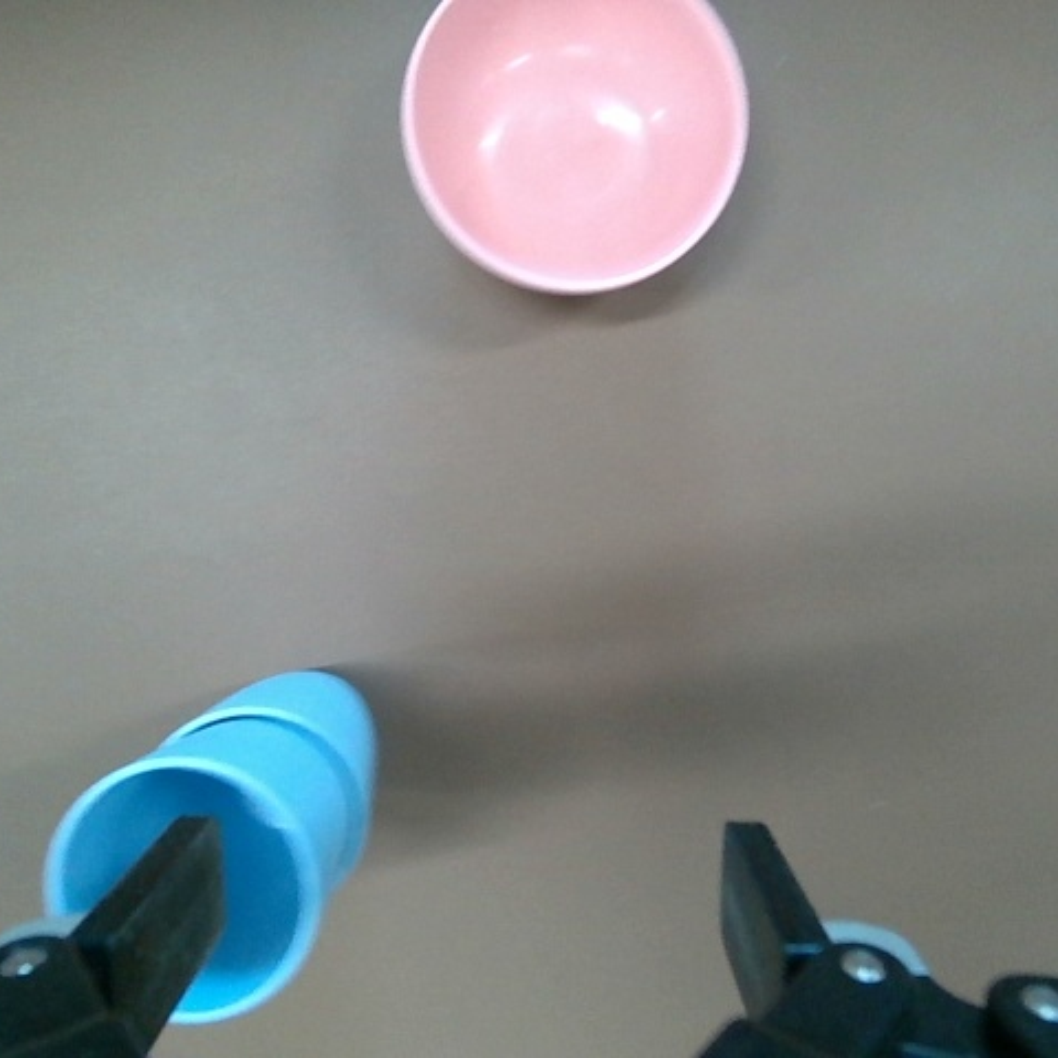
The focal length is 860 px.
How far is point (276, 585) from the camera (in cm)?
39.7
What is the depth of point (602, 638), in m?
0.408
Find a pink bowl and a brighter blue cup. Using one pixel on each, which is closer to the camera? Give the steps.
Pink bowl: pixel (571, 126), depth ≈ 37.3 cm
Brighter blue cup: pixel (274, 761), depth ≈ 26.4 cm
Comparison: 26.4 < 37.3
Answer: brighter blue cup
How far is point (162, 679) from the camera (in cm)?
39.7
